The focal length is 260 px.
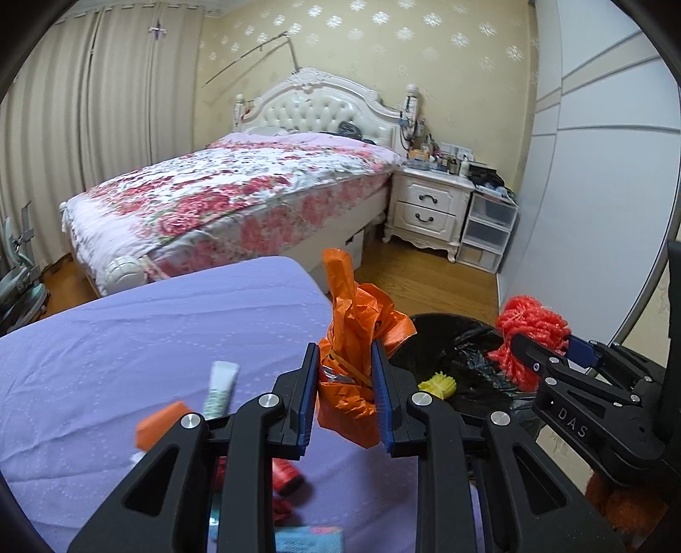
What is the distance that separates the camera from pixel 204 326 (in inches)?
10.00

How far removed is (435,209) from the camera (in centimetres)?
156.5

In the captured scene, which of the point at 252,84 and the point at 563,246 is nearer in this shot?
the point at 563,246

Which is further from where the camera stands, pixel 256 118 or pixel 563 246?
pixel 256 118

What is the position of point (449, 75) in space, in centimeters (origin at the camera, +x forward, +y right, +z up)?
(135.1, 78.9, 157.9)

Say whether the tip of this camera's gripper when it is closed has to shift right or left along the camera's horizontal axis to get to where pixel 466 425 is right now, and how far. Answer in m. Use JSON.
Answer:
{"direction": "right", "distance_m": 0.039}

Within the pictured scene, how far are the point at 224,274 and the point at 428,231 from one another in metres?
1.549

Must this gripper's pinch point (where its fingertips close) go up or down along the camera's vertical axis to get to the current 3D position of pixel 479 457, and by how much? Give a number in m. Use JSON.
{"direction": "down", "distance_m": 0.018}

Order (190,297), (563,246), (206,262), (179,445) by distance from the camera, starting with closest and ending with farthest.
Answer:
(179,445)
(190,297)
(206,262)
(563,246)

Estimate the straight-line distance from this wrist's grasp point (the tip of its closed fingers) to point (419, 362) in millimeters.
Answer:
330

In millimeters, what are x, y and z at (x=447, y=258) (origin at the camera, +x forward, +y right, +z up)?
(1703, 718, 191)

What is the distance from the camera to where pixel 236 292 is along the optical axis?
0.306 meters

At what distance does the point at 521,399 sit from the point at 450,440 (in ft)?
1.124

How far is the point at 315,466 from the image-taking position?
15.2cm

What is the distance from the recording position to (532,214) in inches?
42.18

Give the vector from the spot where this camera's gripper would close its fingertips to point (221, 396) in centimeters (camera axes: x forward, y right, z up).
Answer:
(5.3, -10.0, -5.5)

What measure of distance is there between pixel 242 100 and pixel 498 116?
8.094 ft

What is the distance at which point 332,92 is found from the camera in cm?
174.0

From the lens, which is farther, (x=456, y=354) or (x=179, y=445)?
(x=456, y=354)

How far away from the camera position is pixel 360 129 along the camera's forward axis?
5.923 ft

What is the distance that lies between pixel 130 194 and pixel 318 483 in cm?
109.9

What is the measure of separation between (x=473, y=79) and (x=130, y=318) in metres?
2.247

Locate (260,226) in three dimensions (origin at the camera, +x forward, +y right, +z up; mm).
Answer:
(694, -235, 166)

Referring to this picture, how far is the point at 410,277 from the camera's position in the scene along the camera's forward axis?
1.514 m

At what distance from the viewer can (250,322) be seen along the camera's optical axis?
0.265 meters

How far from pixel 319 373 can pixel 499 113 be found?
2.135m

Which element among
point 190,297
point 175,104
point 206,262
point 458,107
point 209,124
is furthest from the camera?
point 209,124
